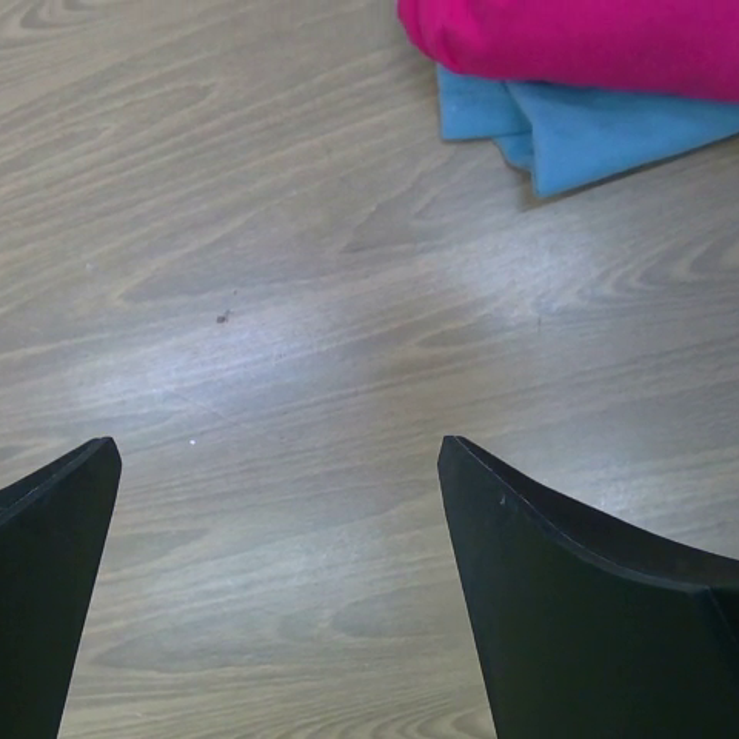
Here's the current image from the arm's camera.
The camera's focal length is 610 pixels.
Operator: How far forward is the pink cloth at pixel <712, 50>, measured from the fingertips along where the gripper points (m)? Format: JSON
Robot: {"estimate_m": 0.141}
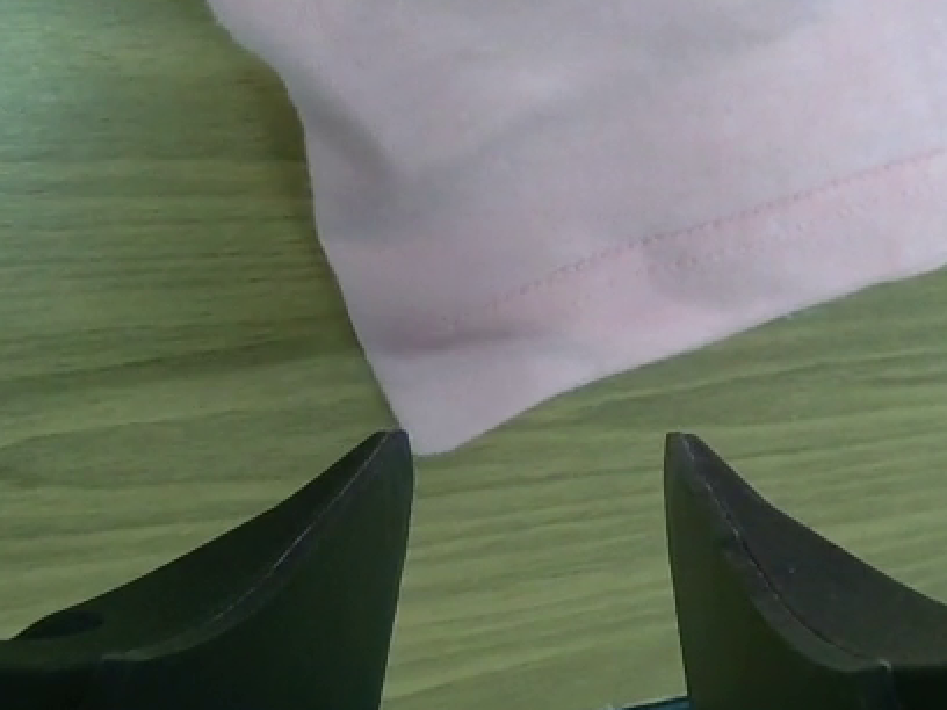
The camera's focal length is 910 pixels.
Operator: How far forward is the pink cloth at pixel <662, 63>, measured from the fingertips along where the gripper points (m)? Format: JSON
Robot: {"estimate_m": 0.054}
